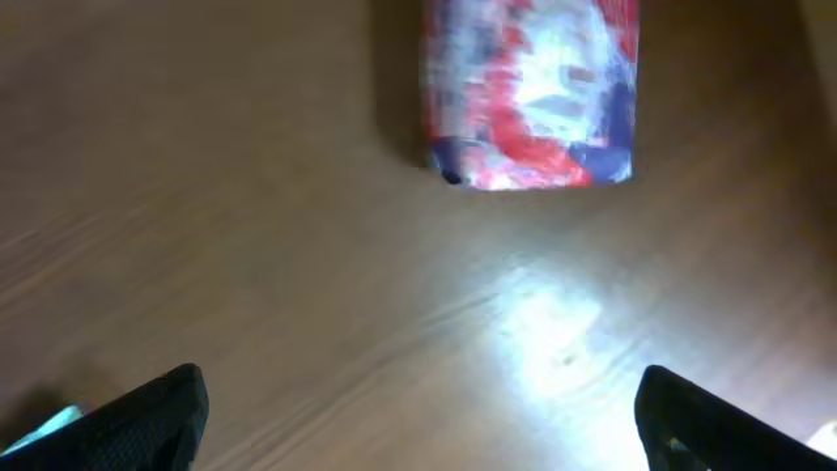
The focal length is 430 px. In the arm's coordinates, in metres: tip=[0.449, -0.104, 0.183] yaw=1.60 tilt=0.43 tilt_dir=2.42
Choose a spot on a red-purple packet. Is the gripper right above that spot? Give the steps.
Red-purple packet: at (530, 92)
Where the gripper would land: (328, 254)
Gap right in the picture ≈ 0.107 m
Gap up in the picture ≈ 0.097 m
Picture right, in the arm's axes = (cos(yaw), sin(yaw)) = (cos(1.60), sin(1.60)) = (-0.029, 1.000)
Picture up, in the arm's axes = (-sin(yaw), cos(yaw)) = (-1.000, -0.029)
Move = gap right * picture right + gap up * picture up = 0.107 * (-0.029, 1.000) + 0.097 * (-1.000, -0.029) = (-0.100, 0.104) m
Target = tip + move = (0.449, -0.104) + (-0.100, 0.104) = (0.349, 0.000) m
Distance to move = sqrt((-0.100)^2 + 0.104^2) = 0.144 m
Lined up (within 0.02 m)? 0.144 >= 0.02, so no
